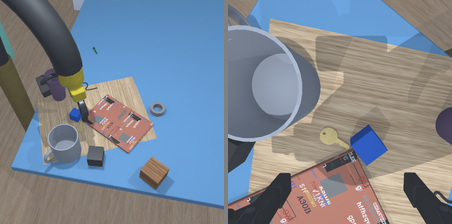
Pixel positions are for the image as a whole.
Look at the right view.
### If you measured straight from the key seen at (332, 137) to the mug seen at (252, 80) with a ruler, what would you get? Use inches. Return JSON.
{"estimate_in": 4.9}

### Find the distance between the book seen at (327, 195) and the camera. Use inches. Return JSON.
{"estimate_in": 8.8}

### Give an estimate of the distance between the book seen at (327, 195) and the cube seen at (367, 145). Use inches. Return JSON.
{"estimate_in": 3.8}

